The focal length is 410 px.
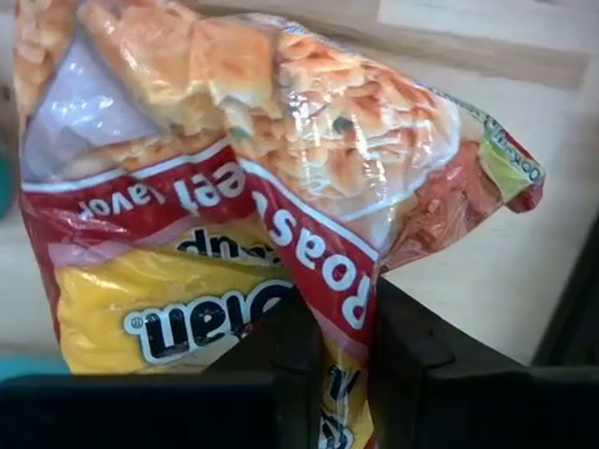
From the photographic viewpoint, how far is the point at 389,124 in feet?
0.27

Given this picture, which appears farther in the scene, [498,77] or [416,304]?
[498,77]

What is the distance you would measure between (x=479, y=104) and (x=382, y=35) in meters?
0.04

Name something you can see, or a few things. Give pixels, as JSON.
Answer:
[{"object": "red-and-yellow noodle packet", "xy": [248, 187]}]

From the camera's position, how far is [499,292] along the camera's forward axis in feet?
0.54

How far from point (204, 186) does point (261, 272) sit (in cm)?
2.5

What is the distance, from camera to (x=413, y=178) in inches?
3.28

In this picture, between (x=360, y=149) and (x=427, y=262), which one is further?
(x=427, y=262)

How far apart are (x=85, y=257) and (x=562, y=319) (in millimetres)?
177

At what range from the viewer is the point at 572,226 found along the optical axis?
0.15 metres

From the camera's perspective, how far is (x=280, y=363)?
6.1cm

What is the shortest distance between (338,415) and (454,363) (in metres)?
0.03

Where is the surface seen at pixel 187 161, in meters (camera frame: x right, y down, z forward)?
(-0.025, -0.014, 0.092)

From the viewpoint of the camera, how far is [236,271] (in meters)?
0.10

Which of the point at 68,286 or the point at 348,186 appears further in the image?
the point at 68,286

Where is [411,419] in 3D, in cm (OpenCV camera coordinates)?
(1.9, 3.4, 7.0)

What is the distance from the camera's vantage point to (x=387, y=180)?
8.1 cm

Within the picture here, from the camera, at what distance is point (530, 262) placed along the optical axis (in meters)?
0.16
